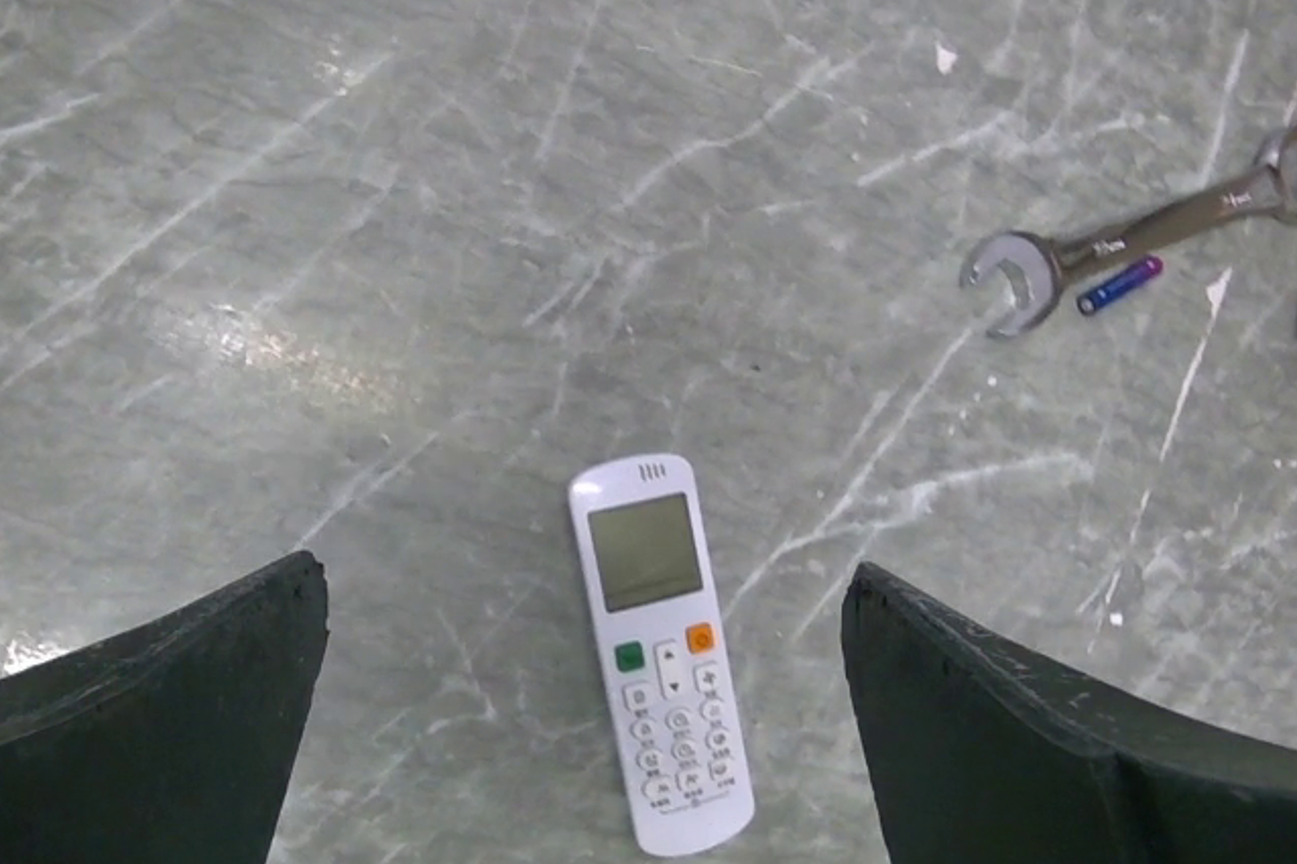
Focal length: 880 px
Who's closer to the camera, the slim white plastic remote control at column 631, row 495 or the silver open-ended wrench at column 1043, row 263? slim white plastic remote control
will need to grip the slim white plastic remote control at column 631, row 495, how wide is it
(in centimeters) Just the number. 4.6
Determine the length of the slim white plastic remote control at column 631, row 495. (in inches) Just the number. 5.7
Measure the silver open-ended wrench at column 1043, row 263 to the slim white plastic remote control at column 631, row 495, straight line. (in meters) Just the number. 0.213
